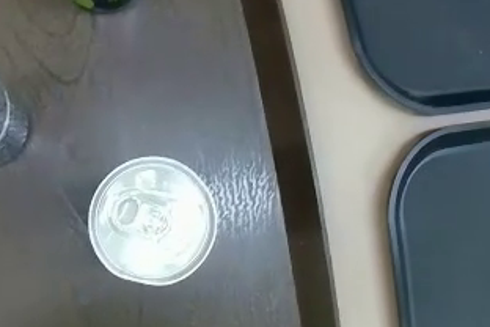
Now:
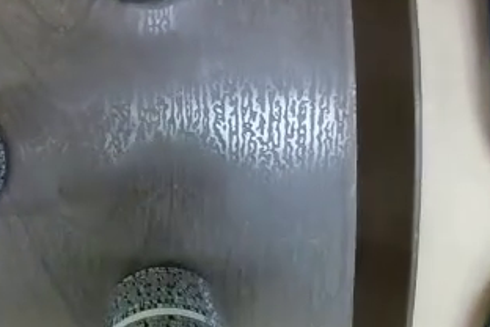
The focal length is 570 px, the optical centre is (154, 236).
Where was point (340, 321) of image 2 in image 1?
[272, 211]
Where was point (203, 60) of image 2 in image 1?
[149, 45]
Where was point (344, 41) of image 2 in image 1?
[239, 22]
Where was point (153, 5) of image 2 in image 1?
[113, 15]
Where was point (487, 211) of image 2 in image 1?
[366, 121]
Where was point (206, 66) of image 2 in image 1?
[152, 48]
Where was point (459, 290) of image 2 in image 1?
[360, 181]
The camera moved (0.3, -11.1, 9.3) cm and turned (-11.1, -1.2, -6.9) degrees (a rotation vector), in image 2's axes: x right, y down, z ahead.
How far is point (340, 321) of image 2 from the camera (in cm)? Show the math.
Same point in image 1: (272, 211)
Lens distortion: too large to triangulate
Depth by eye: about 24.6 cm
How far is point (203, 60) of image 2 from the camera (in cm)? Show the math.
Same point in image 1: (149, 45)
Lens distortion: too large to triangulate
Depth by eye: about 21.8 cm
